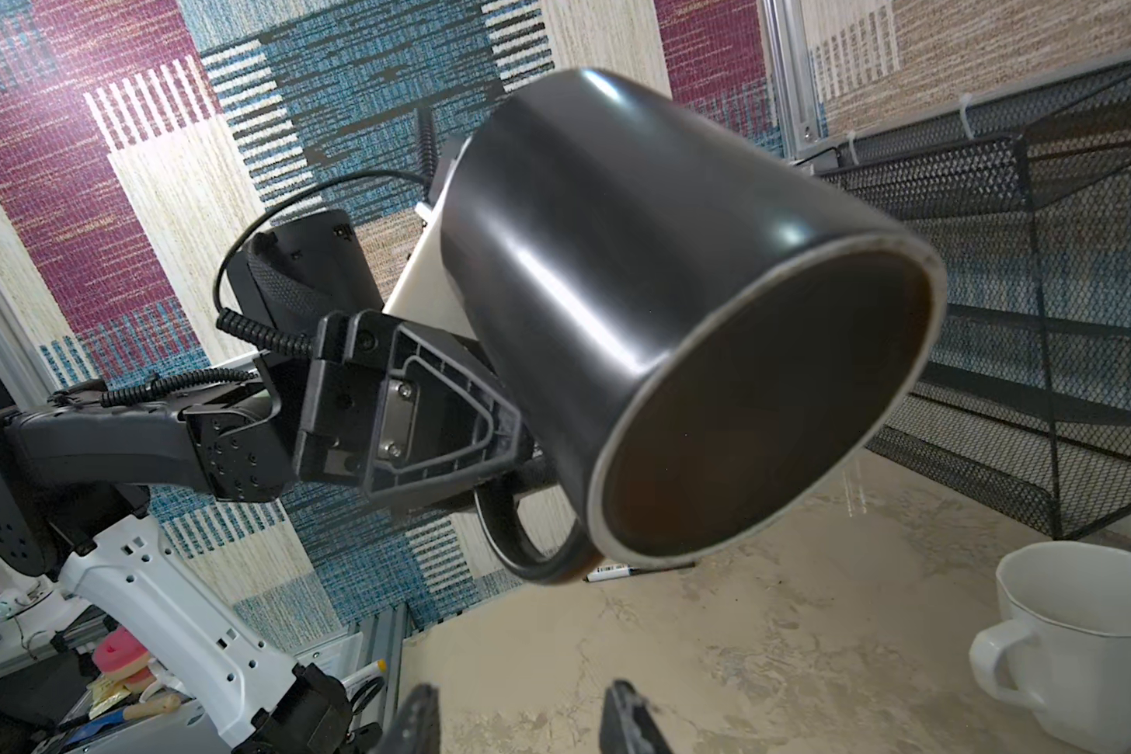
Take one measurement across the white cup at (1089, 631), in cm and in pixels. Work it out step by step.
True span ≈ 12.7 cm
Edges: (1054, 736), (1117, 549)
Span in pixels = √((1117 - 1054)² + (736 - 549)²) = 197 px
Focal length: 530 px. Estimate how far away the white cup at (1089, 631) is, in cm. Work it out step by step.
Distance from the camera = focal length · true span / span in pixels = 530 · 12.7 / 197 = 34.2 cm
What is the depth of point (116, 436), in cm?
35.5
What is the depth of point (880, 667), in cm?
45.7
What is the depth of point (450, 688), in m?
0.61
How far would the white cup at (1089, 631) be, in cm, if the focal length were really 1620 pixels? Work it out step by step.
Distance from the camera = focal length · true span / span in pixels = 1620 · 12.7 / 197 = 104.4 cm
